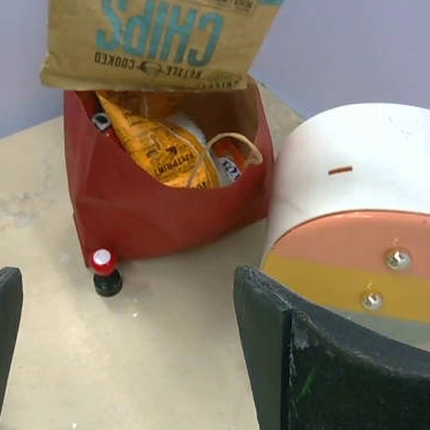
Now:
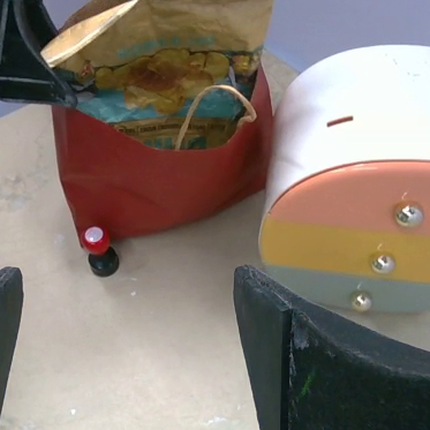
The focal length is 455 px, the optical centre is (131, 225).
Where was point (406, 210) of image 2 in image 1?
[396, 255]
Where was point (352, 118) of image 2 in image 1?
[351, 168]
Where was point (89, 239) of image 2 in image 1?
[97, 260]
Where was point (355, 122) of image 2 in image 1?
[354, 173]
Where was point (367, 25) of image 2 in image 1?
[362, 77]
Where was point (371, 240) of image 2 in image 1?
[363, 279]
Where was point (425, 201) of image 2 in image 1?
[414, 248]
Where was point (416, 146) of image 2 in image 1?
[408, 199]
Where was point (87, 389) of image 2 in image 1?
[88, 404]
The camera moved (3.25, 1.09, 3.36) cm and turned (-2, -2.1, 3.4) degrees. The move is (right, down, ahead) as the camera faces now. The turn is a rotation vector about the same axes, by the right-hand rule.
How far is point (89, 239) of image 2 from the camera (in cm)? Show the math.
Match in image 1: (97, 260)
Lens distortion: small
Without the rotation = (97, 260) rotated by (2, 2.1, -3.4) degrees = (115, 245)
Parallax in x = 115 - 89 = 26 px
Pixels from centre = 115 - 131 = -16 px
Depth = (focal length · move right - pixels from centre · move ahead) / parallax = (455 · 3.25 - (-16) · 3.36) / 26 = (1478.75 - (-53.76)) / 26 = 1532.51 / 26 = 58.9 cm
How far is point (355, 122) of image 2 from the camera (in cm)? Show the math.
Match in image 1: (354, 173)
Lens distortion: small
Without the rotation = (354, 173) rotated by (2, 2.1, -3.4) degrees = (372, 142)
Parallax in y = 142 - 122 = 20 px
Pixels from centre = 142 - 225 = -83 px
Depth = (focal length · move down - pixels from centre · move ahead) / parallax = (455 · 1.09 - (-83) · 3.36) / 20 = (495.95 - (-278.88)) / 20 = 774.83 / 20 = 38.7 cm
